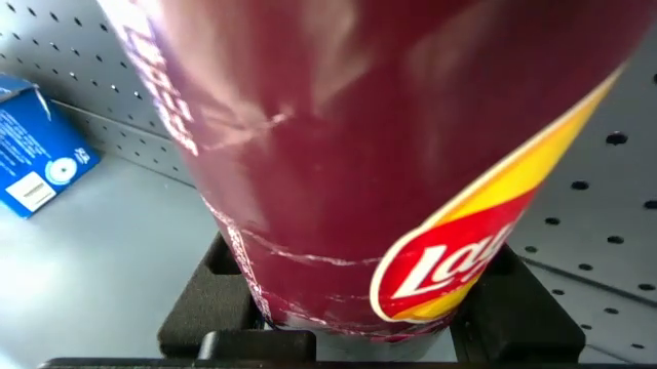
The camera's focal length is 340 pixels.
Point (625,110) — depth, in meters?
roughly 0.097 meters

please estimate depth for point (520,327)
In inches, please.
roughly 2.8 inches

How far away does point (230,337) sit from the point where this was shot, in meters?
roughly 0.069 meters

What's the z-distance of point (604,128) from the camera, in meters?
roughly 0.103 meters

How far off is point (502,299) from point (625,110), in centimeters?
roughly 7.2 centimeters

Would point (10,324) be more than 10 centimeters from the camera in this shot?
yes

